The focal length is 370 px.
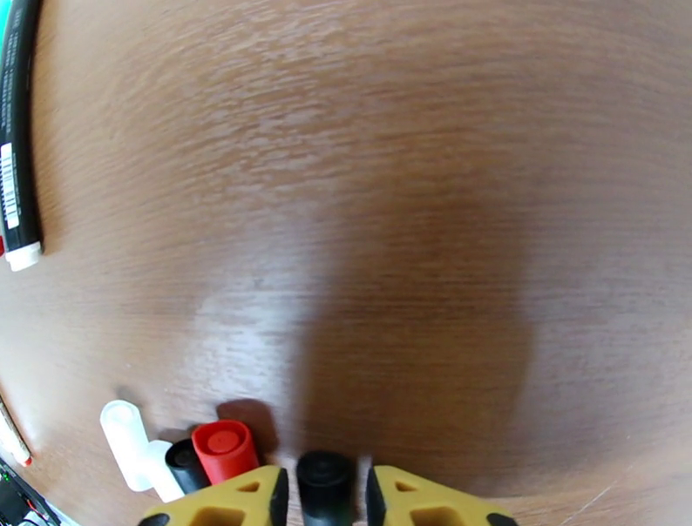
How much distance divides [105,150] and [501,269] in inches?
3.99

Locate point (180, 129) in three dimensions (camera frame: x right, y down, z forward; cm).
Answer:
(-3.7, -3.1, 7.4)

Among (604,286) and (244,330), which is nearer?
(604,286)

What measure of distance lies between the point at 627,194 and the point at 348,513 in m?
0.11

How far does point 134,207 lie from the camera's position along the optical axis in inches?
3.25

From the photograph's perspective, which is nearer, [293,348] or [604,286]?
[604,286]

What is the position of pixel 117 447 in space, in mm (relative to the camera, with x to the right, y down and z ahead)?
(-82, 64, 98)

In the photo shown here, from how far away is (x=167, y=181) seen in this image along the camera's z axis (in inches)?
3.08

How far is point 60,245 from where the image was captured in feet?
0.31

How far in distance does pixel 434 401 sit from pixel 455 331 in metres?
0.02

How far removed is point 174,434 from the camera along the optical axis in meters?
0.10

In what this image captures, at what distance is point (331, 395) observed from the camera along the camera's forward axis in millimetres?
85

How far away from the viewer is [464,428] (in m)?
0.08

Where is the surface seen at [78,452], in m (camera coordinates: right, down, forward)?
(-0.150, 0.102, 0.140)

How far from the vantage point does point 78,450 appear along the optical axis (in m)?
0.14

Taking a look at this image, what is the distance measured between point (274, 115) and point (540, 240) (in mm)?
58

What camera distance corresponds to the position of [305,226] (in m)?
0.07

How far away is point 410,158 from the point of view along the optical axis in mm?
66

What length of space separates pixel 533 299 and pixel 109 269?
0.361ft

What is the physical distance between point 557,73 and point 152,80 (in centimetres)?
8.9

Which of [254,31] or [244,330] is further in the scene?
[244,330]
